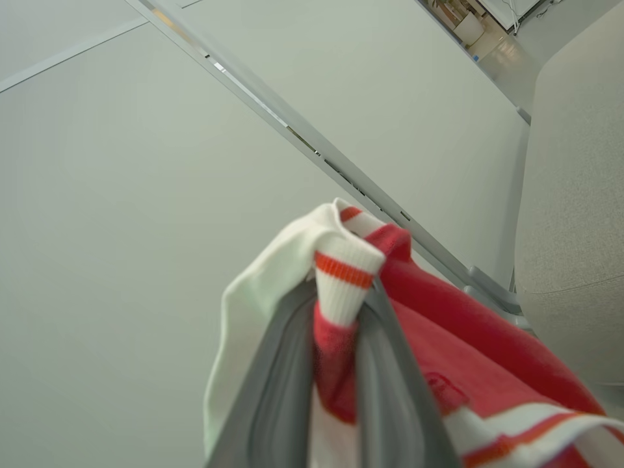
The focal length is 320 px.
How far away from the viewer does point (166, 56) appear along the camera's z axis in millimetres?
686

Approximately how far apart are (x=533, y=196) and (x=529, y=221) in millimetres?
72

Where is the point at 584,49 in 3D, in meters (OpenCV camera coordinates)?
(0.814, -0.551, 0.856)

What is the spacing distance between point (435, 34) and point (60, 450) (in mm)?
1593

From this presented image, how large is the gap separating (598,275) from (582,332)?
0.10 meters

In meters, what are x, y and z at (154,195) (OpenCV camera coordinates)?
(-0.277, -0.068, 0.565)

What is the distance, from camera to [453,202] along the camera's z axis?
3.068 feet

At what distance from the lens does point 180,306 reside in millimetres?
526

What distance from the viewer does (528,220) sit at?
0.62m

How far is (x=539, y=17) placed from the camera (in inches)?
116.95

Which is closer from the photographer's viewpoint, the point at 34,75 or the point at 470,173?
the point at 34,75

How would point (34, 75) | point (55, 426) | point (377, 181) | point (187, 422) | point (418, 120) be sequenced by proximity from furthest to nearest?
point (418, 120)
point (377, 181)
point (34, 75)
point (187, 422)
point (55, 426)

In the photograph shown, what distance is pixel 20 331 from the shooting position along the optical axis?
0.42 metres

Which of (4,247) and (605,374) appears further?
(605,374)

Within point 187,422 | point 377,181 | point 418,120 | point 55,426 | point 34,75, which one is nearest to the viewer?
point 55,426

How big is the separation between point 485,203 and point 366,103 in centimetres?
50.3

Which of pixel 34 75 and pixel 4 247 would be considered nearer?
pixel 4 247

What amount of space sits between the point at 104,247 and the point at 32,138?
228 mm

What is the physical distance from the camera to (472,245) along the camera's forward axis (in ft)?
3.00

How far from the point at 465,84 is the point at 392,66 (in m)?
0.38

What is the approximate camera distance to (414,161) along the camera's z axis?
36.17 inches

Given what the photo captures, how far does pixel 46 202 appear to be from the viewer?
1.619 ft

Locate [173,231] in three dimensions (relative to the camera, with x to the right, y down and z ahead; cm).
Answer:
(-24.1, -0.6, 56.0)
